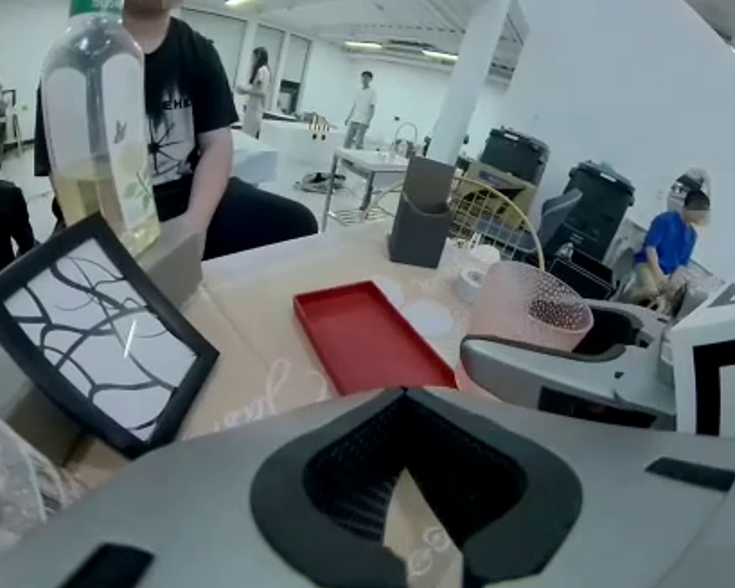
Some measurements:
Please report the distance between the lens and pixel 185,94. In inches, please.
18.8 in
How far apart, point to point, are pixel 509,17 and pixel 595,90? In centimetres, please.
127.3 cm
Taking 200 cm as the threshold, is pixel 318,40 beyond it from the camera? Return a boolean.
true
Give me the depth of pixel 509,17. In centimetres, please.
177.5 cm
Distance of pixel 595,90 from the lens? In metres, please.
1.641 m
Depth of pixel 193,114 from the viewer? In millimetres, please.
525 mm
